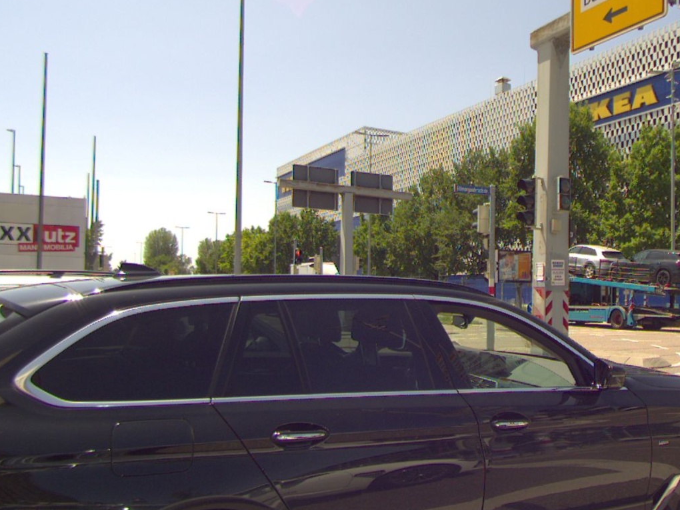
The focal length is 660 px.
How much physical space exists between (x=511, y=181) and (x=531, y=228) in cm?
5703

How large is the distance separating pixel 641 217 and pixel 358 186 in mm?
31810

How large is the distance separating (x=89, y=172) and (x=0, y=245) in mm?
12700

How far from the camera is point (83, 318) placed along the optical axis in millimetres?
2310

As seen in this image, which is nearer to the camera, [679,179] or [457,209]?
[679,179]

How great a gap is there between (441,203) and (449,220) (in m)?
3.50

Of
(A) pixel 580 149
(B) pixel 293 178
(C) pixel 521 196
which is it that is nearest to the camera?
(C) pixel 521 196

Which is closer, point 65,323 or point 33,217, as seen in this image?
point 65,323

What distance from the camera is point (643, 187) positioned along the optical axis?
5456 cm

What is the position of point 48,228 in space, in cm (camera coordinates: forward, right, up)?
(3489, -1478, 127)

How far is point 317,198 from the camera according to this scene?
28.5 metres

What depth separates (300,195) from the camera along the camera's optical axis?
28.2 m

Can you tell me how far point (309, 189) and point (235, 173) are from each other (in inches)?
206

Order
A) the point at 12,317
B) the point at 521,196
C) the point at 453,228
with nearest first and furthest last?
1. the point at 12,317
2. the point at 521,196
3. the point at 453,228

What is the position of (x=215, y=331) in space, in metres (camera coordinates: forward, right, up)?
(2.52, -0.47, -0.28)

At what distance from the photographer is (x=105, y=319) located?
2304 millimetres

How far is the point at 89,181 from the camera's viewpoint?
45.8 metres

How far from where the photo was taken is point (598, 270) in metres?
31.4

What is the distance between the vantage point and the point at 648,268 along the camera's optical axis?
91.5 feet

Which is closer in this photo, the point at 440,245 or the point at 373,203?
the point at 373,203

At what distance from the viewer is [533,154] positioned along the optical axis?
37.2 feet

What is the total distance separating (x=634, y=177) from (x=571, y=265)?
22039 millimetres

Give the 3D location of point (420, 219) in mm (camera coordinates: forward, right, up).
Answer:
(79494, 9915, 4146)
